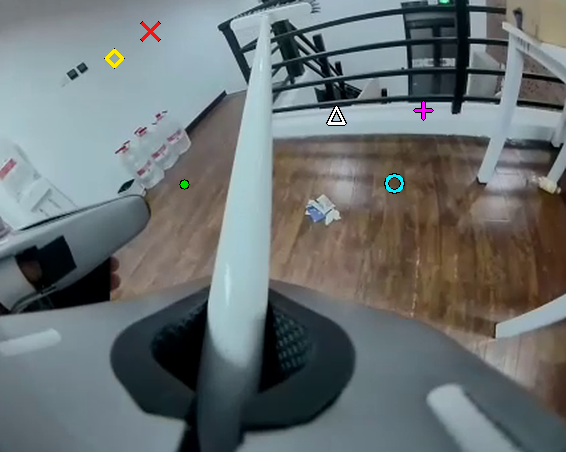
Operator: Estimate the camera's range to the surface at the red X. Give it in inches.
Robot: Estimated at 49.8 in.
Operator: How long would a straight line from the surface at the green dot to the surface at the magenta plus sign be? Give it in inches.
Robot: 77.4 in
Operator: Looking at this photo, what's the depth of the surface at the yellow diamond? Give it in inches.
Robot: Roughly 42.9 in from the viewpoint.
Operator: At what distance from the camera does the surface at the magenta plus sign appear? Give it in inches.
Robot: It's about 43.6 in away.
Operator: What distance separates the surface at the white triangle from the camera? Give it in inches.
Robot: The camera is 53.7 in from the surface at the white triangle.
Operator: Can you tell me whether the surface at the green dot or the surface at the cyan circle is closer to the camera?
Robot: That would be the surface at the cyan circle.
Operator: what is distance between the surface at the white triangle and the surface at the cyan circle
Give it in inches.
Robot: Approximately 27.5 in.
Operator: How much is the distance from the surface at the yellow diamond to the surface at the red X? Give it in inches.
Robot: 25.3 in
